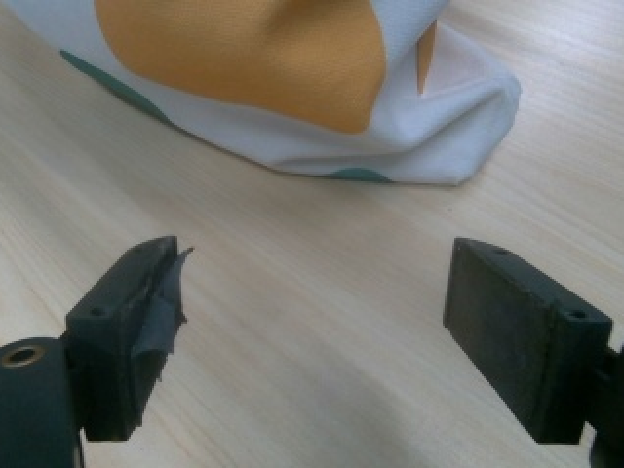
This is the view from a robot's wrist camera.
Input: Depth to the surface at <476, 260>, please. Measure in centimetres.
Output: Close to 9.1 centimetres.
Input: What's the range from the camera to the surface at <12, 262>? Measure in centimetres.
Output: 15.4 centimetres or so.
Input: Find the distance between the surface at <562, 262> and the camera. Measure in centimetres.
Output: Approximately 16.9 centimetres.
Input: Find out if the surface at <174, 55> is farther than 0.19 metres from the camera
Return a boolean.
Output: False
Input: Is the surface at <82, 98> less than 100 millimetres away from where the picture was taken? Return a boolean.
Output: False
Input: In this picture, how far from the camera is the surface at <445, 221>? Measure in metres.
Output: Around 0.178 metres.
